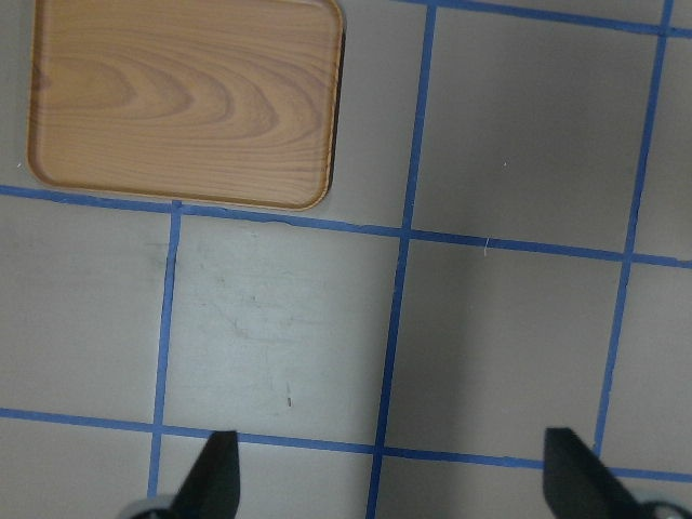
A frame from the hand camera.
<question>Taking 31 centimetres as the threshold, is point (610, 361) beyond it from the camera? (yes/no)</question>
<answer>yes</answer>
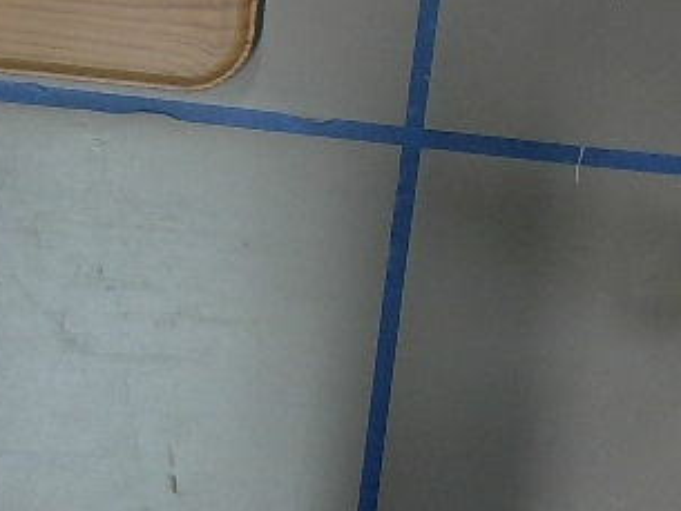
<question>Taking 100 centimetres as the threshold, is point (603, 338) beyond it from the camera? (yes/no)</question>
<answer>no</answer>
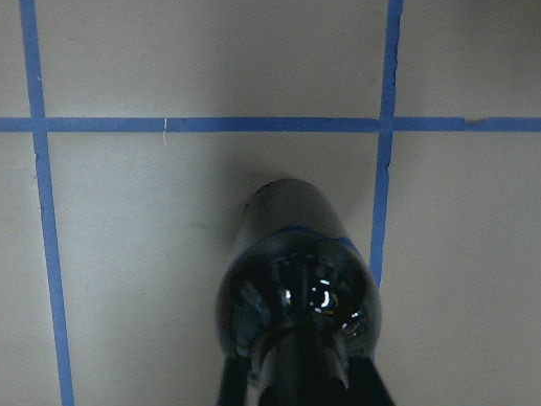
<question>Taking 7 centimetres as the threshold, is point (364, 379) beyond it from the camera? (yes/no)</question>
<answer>yes</answer>
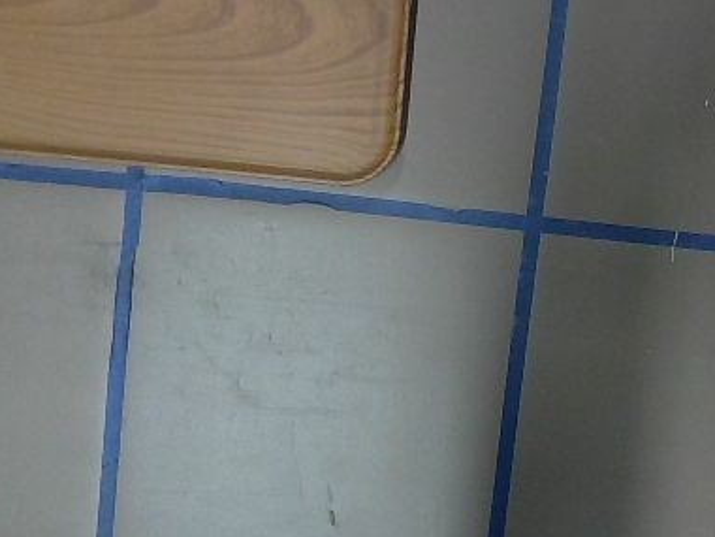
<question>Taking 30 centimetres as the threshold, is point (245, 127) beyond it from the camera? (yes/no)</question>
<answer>yes</answer>
